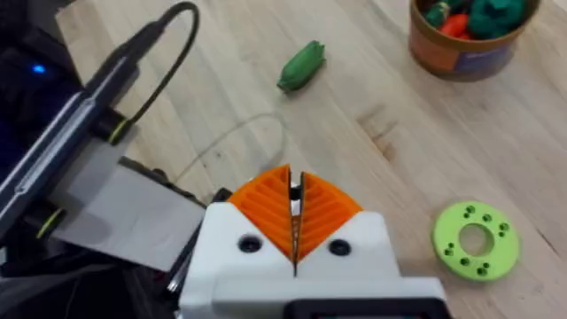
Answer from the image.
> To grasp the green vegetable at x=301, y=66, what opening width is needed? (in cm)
4.3 centimeters
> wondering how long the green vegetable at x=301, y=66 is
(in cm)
9.1 centimeters
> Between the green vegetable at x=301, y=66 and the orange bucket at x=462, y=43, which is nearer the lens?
The orange bucket
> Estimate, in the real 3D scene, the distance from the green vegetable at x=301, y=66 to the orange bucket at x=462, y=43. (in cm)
20.9 centimeters
